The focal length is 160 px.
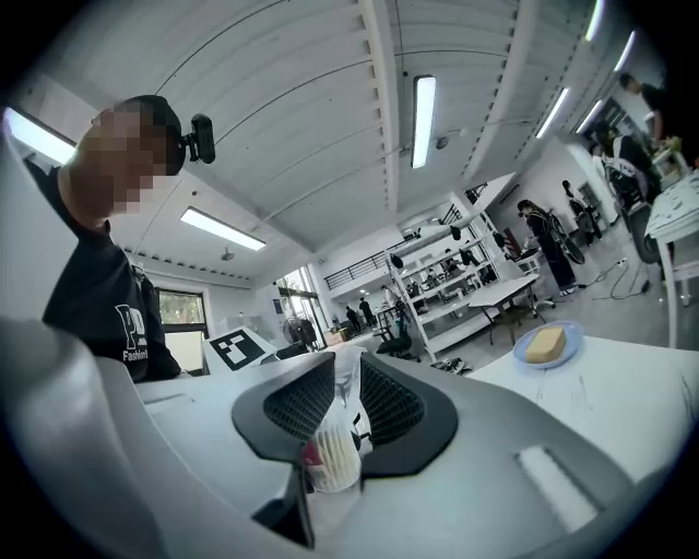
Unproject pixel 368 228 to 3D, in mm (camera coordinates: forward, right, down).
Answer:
(3444, 383, -962)

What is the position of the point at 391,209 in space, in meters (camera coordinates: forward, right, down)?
(3.203, 0.838, -1.326)

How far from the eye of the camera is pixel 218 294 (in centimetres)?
285.2

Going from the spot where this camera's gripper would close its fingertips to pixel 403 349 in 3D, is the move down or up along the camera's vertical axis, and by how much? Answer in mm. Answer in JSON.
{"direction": "down", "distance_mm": 1223}

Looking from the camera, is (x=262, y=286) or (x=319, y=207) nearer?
(x=319, y=207)

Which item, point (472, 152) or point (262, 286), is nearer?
point (472, 152)

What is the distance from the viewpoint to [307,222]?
2786 mm

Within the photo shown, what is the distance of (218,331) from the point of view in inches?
94.94

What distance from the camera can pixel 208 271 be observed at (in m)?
2.712

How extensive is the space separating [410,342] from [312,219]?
8.763 feet

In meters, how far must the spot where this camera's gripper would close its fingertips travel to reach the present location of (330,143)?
2.129

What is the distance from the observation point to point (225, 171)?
4.346 ft

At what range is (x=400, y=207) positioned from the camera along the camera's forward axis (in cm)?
329.9

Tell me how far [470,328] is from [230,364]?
3.007 m

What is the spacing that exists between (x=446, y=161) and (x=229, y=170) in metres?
3.376

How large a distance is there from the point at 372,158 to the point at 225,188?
6.138ft

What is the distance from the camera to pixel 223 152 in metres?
1.126

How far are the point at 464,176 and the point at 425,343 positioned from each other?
362.9 cm

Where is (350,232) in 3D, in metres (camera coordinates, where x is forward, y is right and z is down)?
(3.509, -0.014, -0.904)

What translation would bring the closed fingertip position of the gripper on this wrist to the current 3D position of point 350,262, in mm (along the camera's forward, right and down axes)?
(4956, -13, -394)

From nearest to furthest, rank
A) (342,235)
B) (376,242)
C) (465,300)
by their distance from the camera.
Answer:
(465,300) < (342,235) < (376,242)

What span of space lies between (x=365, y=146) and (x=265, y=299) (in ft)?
13.816

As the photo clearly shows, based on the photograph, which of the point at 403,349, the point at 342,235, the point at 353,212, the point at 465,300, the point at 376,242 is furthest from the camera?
the point at 376,242

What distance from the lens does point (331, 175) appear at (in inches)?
80.22

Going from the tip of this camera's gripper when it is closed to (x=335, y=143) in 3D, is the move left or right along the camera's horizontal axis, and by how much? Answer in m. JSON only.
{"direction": "left", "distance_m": 0.163}

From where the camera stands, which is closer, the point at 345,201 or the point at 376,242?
the point at 345,201

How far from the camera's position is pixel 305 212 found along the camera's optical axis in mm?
2525
